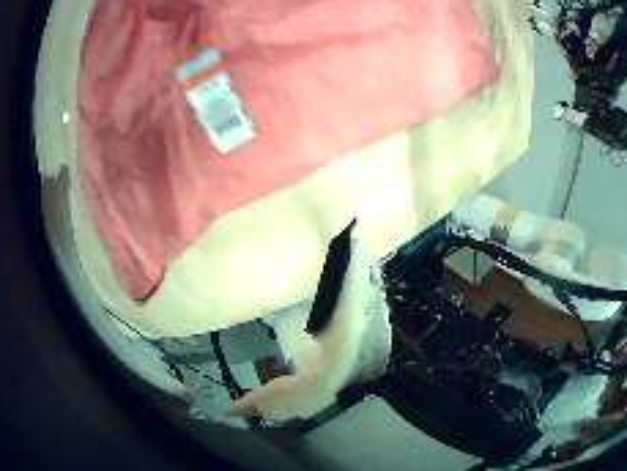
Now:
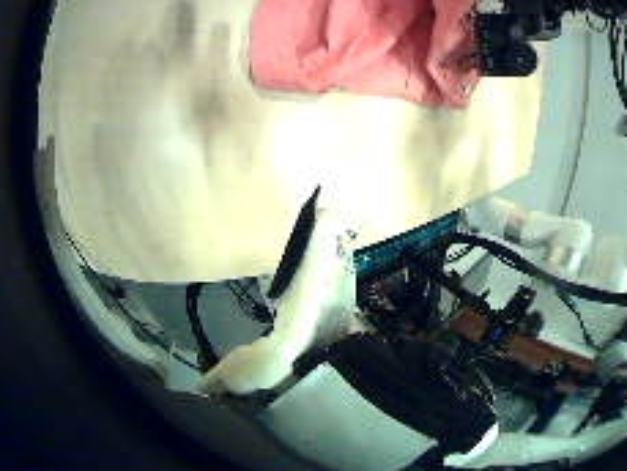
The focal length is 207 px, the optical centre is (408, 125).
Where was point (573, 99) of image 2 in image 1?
hidden
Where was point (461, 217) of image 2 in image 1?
[449, 217]
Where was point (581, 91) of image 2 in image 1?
hidden
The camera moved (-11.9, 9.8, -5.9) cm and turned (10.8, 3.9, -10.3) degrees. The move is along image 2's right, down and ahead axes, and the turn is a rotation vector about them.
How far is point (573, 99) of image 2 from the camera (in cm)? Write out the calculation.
Same point in image 1: hidden, so can't triangulate
Depth by eye ~ 94.8 cm
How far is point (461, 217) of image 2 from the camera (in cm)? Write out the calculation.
Same point in image 1: (449, 217)
Lens distortion: small
Corrected for the turn = (449, 217) rotated by (-10.8, -3.9, 10.3) degrees = (416, 273)
Shift in y = 273 - 217 = 56 px
Pixels from centre = 273 - 125 = 148 px
Depth = (focal length * move down - pixels from centre * move ahead) / shift = (207 * 9.8 - 148 * (-5.9)) / 56 = (2028.6 - (-873.2)) / 56 = 2901.8 / 56 = 51.8 cm
